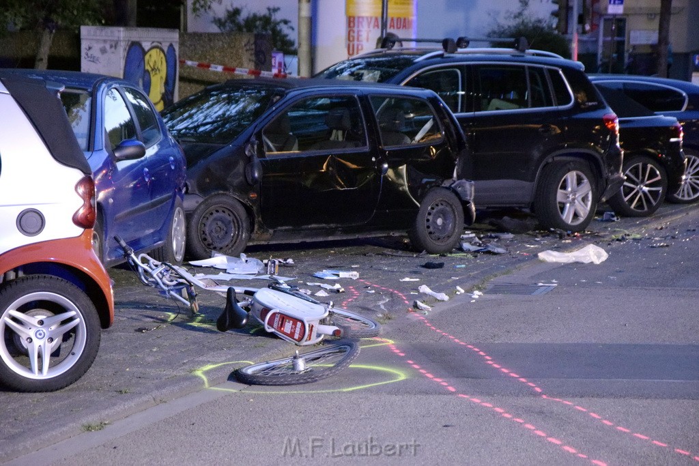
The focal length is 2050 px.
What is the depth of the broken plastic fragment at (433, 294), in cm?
1718.7
